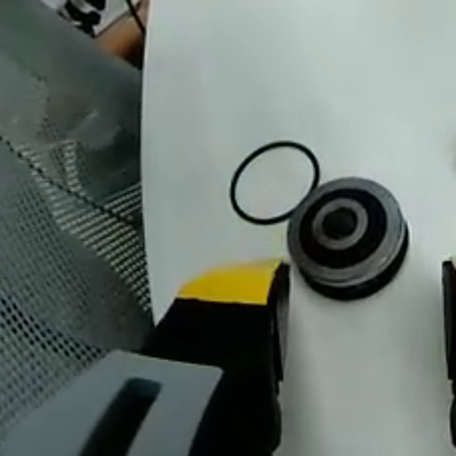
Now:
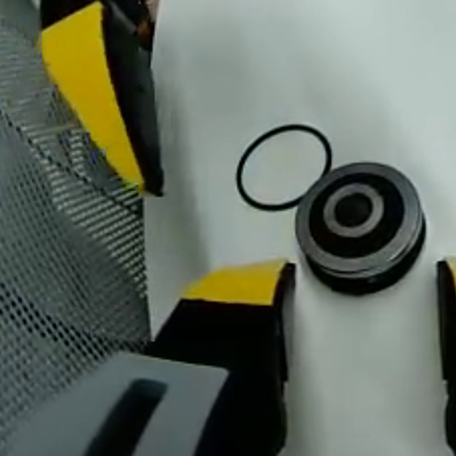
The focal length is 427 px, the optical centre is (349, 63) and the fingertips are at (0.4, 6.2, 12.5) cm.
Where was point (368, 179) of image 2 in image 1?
[353, 194]
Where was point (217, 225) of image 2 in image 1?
[213, 239]
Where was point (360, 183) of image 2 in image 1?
[346, 198]
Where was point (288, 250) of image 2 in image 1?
[281, 254]
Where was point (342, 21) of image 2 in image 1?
[324, 35]
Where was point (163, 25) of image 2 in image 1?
[153, 41]
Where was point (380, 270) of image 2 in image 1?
[367, 278]
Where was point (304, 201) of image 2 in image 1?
[295, 215]
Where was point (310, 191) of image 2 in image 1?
[300, 206]
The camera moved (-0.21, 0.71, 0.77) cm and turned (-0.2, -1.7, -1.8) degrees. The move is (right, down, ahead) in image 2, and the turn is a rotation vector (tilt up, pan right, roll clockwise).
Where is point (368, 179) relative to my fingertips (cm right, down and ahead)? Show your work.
In image 1: (353, 194)
Lens distortion: small
Corrected for the turn = (353, 194) rotated by (0.2, 1.7, 1.8) degrees = (362, 193)
Parallax in y = 193 − 179 = 14 px
Pixels from centre = 193 − 63 = 130 px
Depth = (focal length × move down − pixels from centre × move ahead) / parallax = (427 × 0.71 − 130 × 0.77) / 14 = (303.17 − 100.1) / 14 = 203.07 / 14 = 14.5 cm
Right of the camera = (x − centre x) × depth / focal length = (368 − 349) × 14.5 / 427 = 0.6 cm
Down from the camera = (y − centre y) × depth / focal length = (179 − 63) × 14.5 / 427 = 3.9 cm
From the fingertips = (right, down, depth) − fingertips = (0.6, 3.9, 14.5) − (0.4, 6.2, 12.5) = (0.2, -2.3, 2.0) cm
Between the fingers? no
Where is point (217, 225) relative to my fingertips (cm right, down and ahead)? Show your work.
In image 1: (213, 239)
Lens distortion: too large to triangulate
Depth by eye ≈ 15.9 cm
Right of the camera ≈ -5.4 cm
Down from the camera ≈ 6.6 cm
From the fingertips = (right, down, depth) − fingertips = (-5.4, 6.6, 15.9) − (0.4, 6.2, 12.5) = (-5.8, 0.4, 3.4) cm
Between the fingers? no
